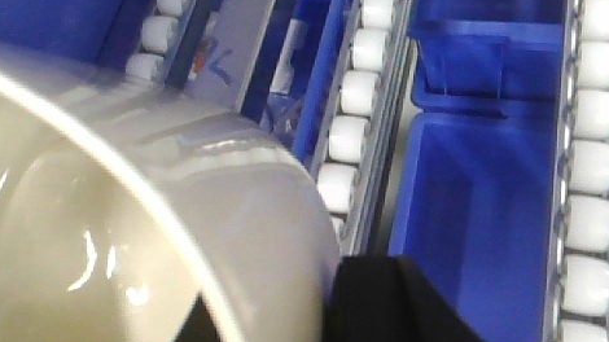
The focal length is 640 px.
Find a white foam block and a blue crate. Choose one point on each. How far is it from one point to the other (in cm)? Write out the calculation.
White foam block: at (588, 215), depth: about 36.5 cm
Blue crate: at (485, 26), depth: about 70.6 cm
Difference in the image plane: about 16.8 cm
Depth difference = 70.6 - 36.5 = 34.1 cm
Distance = sqrt(difference in the image plane^2 + depth difference^2) = sqrt(16.8^2 + 34.1^2) = 38.0 cm
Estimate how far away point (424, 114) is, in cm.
90.5
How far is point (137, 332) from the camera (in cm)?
16.1
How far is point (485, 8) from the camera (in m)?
0.912
